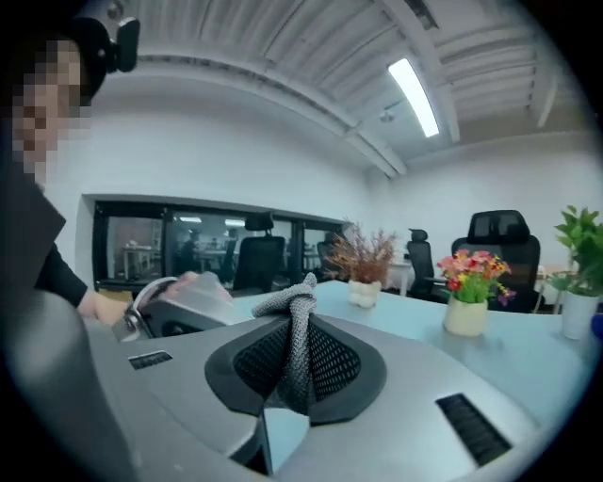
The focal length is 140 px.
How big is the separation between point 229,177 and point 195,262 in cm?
108.6

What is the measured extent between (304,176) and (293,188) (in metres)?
0.302

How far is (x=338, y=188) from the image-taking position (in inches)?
96.30

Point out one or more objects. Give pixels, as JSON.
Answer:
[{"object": "cloth", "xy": [297, 329]}]

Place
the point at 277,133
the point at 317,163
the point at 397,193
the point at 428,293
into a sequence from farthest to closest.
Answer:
the point at 397,193, the point at 317,163, the point at 277,133, the point at 428,293

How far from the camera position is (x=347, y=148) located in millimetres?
2563

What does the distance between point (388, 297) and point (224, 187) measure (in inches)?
68.35

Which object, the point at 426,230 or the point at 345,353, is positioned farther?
the point at 426,230

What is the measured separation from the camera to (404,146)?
207.8cm

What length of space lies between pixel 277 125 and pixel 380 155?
185.6 cm

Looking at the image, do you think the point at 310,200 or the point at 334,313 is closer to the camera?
the point at 334,313

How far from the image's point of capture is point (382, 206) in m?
2.884

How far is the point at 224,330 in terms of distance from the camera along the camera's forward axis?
0.071 metres

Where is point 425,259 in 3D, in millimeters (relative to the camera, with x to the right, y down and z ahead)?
(1591, 220, 1477)

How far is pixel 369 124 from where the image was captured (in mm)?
1483

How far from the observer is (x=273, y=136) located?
5.594ft

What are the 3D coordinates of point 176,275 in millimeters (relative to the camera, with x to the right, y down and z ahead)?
(-1471, 393, 1349)

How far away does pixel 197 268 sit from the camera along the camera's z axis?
1500 millimetres
